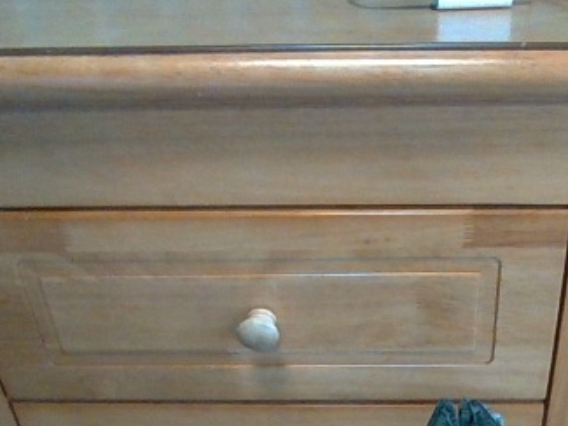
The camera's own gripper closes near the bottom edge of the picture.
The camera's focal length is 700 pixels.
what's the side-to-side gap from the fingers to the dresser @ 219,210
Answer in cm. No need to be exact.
To line the gripper up with the dresser, it needs to move 10 cm to the left.
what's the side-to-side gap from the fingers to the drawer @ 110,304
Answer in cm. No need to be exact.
To line the gripper up with the drawer @ 110,304, it needs to move 18 cm to the left.
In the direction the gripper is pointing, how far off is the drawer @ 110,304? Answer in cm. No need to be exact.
Along the tool axis, the drawer @ 110,304 sits beyond the tool tip by 28 cm.
